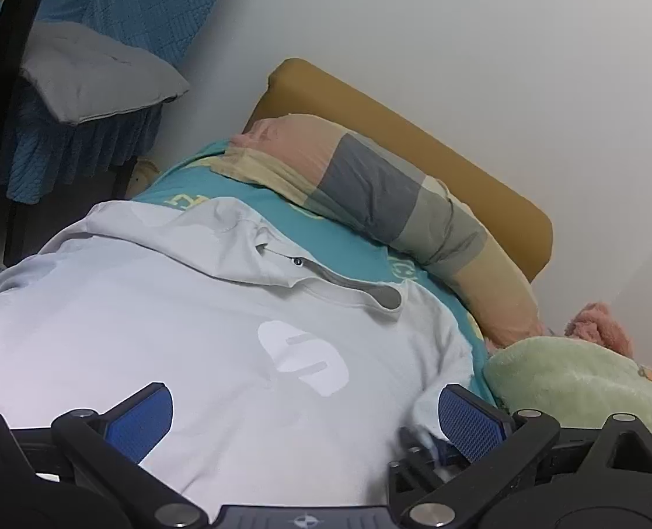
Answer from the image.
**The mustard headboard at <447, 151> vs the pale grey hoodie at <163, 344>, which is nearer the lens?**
The pale grey hoodie, it seems.

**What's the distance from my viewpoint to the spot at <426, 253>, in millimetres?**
Somewhere near 752 mm.

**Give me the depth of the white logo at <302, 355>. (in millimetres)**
407 mm, roughly.

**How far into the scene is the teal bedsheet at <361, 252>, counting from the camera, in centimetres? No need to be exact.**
It's roughly 68 cm from the lens.

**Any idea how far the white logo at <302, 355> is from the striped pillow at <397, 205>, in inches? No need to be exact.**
roughly 16 in

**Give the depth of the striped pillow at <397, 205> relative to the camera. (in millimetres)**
It's about 730 mm away.

